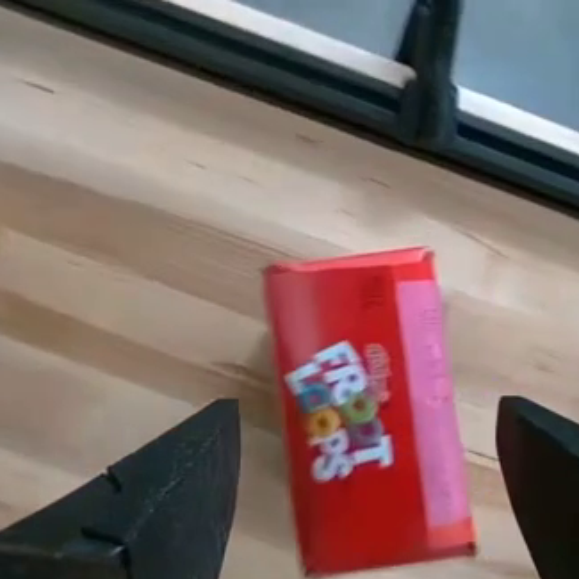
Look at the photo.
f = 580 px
Q1. Tell me if the tool tip is pointed at the black frame rail at (578, 179) with no more than 5 centimeters of miss.
A1. no

Q2. What's the fingertip-to-target distance if the target is the red box at (367, 410)?
A2. 2.3 centimeters

Q3. Going 50 centimeters along the direction the fingers point: short of the black frame rail at (578, 179) still?
A3. no

